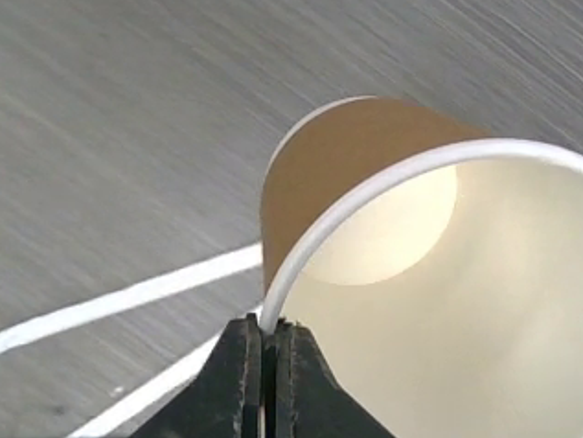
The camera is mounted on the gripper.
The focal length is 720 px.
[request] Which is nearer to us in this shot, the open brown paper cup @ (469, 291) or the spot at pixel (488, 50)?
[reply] Of the open brown paper cup @ (469, 291) and the spot at pixel (488, 50), the camera is closer to the open brown paper cup @ (469, 291).
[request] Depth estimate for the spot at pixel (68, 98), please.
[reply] The picture puts the spot at pixel (68, 98) at a depth of 41.1 centimeters.
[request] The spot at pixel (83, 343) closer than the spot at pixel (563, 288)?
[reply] no
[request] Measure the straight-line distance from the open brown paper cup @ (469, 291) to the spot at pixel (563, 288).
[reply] The straight-line distance between the open brown paper cup @ (469, 291) and the spot at pixel (563, 288) is 3.0 centimeters.
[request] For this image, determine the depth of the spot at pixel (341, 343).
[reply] The z-distance from the camera to the spot at pixel (341, 343) is 19.2 centimeters.
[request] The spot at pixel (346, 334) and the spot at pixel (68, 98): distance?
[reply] Straight-line distance, the spot at pixel (346, 334) to the spot at pixel (68, 98): 27.5 centimeters.
